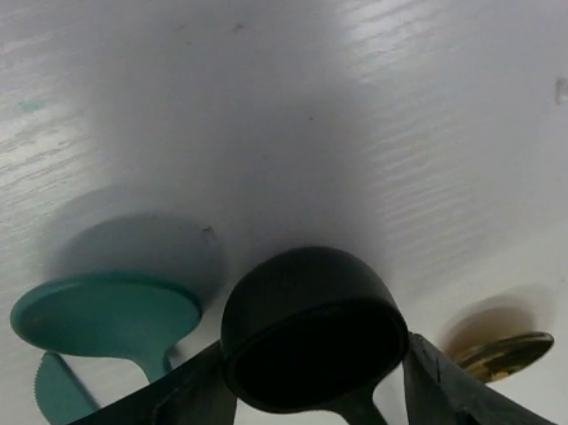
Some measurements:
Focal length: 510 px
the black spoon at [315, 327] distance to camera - 14 centimetres.
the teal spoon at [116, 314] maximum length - 4 centimetres.
